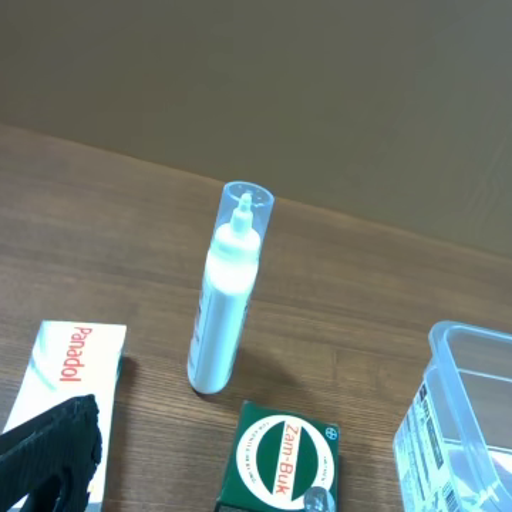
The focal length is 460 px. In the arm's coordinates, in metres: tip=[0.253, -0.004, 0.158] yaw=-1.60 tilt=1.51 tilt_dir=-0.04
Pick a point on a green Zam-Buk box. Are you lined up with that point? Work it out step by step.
Green Zam-Buk box: pixel (282, 462)
Going straight down, the gripper lands: below the image
Offset right in the image ≈ 0.020 m
Offset up in the image ≈ 0.097 m
Image right, in the arm's axes = (cos(yaw), sin(yaw)) = (cos(-1.60), sin(-1.60)) = (-0.029, -1.000)
Image up, in the arm's axes = (-sin(yaw), cos(yaw)) = (1.000, -0.029)
Move = offset right × image right + offset up × image up = 0.020 × (-0.029, -1.000) + 0.097 × (1.000, -0.029) = (0.096, -0.023) m
Goal = tip + move = (0.253, -0.004) + (0.096, -0.023) = (0.349, -0.027) m
Length of the move = √(0.096² + (-0.023)²) = 0.099 m
Lined up (within 0.02 m)? 0.099 ≥ 0.02, so no
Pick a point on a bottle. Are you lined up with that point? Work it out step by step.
Bottle: pixel (246, 201)
Going straight down, the gripper lands: below the image
Offset right in the image ≈ -0.036 m
Offset up in the image ≈ 0.171 m
Image right, in the arm's axes = (cos(yaw), sin(yaw)) = (cos(-1.60), sin(-1.60)) = (-0.029, -1.000)
Image up, in the arm's axes = (-sin(yaw), cos(yaw)) = (1.000, -0.029)
Move = offset right × image right + offset up × image up = -0.036 × (-0.029, -1.000) + 0.171 × (1.000, -0.029) = (0.172, 0.031) m
Goal = tip + move = (0.253, -0.004) + (0.172, 0.031) = (0.425, 0.027) m
Length of the move = √(0.172² + 0.031²) = 0.175 m
Lined up (within 0.02 m)? 0.175 ≥ 0.02, so no
